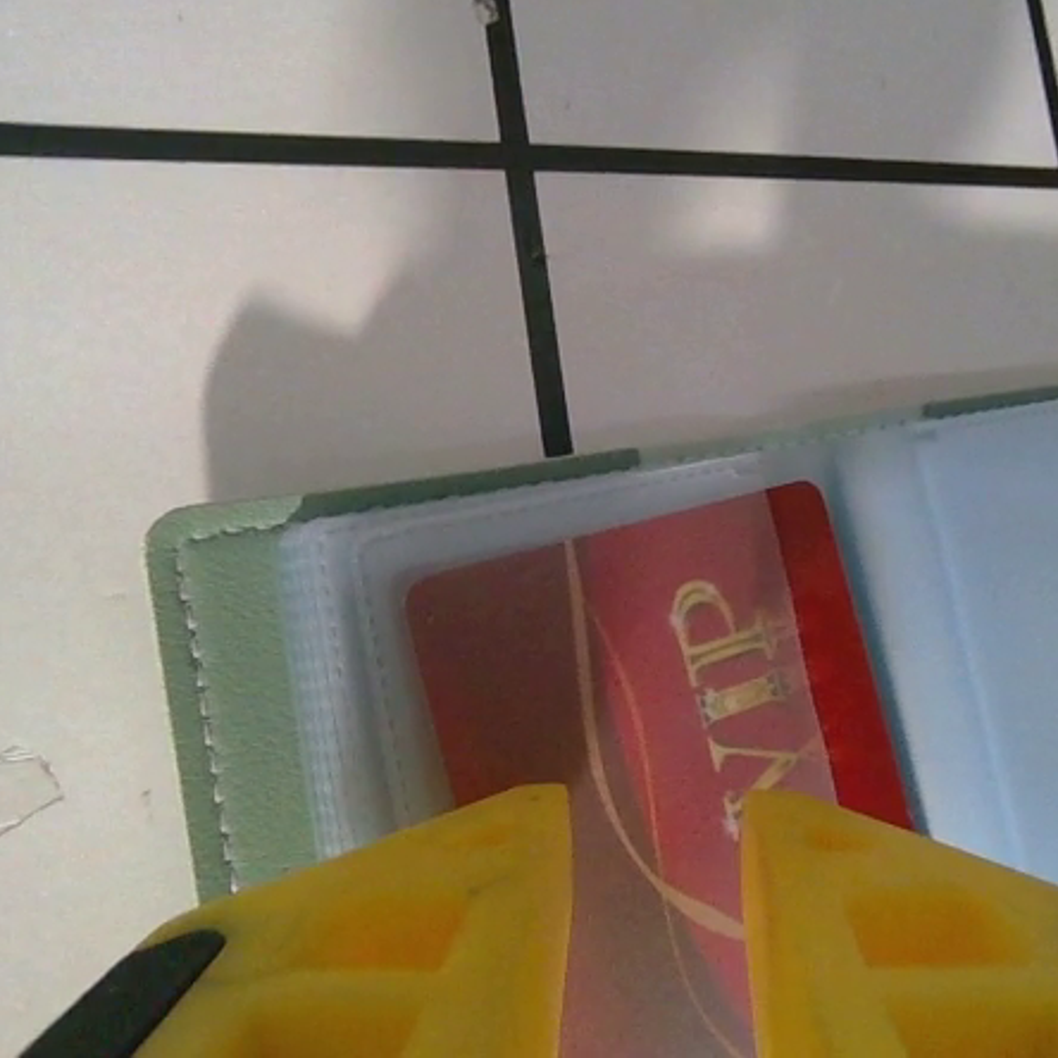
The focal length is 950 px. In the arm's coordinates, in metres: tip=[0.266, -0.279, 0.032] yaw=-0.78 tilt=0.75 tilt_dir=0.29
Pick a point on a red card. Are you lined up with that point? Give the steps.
Red card: pixel (644, 630)
Spot straight below the gripper: (618, 821)
Gap right in the image ≈ 0.004 m
Gap up in the image ≈ 0.020 m
Image right, in the arm's axes = (cos(yaw), sin(yaw)) = (cos(-0.78), sin(-0.78)) = (0.711, -0.703)
Image up, in the arm's axes = (-sin(yaw), cos(yaw)) = (0.703, 0.711)
Move = gap right × image right + gap up × image up = 0.004 × (0.711, -0.703) + 0.020 × (0.703, 0.711) = (0.017, 0.011) m
New position = tip + move = (0.266, -0.279) + (0.017, 0.011) = (0.283, -0.268) m
Distance to move = √(0.017² + 0.011²) = 0.02025 m
Lined up (within 0.02 m)? 0.02025 ≥ 0.02, so no
